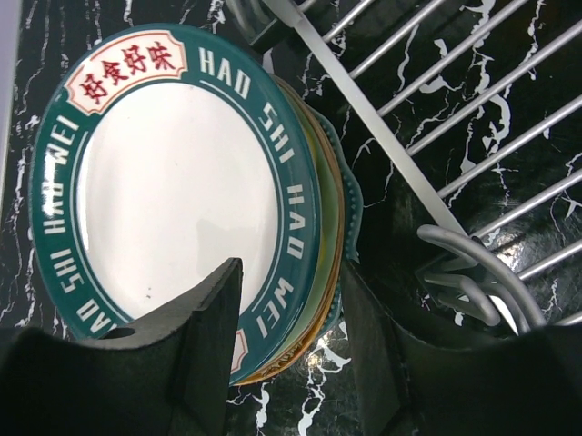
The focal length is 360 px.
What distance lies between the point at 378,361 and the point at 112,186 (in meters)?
0.200

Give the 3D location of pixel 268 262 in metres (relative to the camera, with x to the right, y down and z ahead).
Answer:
(-0.013, 0.021, 0.182)

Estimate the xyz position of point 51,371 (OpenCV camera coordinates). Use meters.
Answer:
(-0.027, 0.016, 0.038)

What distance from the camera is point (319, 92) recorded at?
0.225 meters

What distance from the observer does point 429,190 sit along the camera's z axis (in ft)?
0.450

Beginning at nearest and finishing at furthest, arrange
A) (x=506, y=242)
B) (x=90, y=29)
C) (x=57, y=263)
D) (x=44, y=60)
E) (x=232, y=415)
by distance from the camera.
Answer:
1. (x=506, y=242)
2. (x=57, y=263)
3. (x=232, y=415)
4. (x=90, y=29)
5. (x=44, y=60)

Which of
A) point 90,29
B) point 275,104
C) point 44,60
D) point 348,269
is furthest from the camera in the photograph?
point 44,60

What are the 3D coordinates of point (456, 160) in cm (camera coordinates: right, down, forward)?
(8.9, -3.4, 19.5)

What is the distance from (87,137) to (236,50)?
0.395 feet

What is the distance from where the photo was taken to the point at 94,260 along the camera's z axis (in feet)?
0.758

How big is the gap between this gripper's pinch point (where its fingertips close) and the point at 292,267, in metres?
0.020

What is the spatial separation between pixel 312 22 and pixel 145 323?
0.701 feet

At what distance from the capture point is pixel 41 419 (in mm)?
37

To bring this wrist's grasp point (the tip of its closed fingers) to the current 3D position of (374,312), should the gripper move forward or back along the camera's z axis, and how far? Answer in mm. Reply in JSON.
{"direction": "back", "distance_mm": 60}

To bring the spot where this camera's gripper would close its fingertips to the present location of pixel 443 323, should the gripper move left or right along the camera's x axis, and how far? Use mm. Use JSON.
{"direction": "right", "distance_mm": 36}

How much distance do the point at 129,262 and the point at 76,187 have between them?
0.061 metres

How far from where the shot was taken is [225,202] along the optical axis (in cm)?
19.2

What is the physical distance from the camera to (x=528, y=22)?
0.585 ft

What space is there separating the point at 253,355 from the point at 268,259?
0.159 ft

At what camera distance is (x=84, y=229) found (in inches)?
9.12

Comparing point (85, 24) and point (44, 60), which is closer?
point (85, 24)

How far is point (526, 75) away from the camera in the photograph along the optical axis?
18.0 cm

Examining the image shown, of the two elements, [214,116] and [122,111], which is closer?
[214,116]

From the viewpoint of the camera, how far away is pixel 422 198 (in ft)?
0.455

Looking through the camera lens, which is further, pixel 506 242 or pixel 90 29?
pixel 90 29

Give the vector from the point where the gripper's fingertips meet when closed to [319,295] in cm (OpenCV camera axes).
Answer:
(1.4, 1.7, 2.8)

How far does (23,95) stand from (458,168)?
0.407 metres
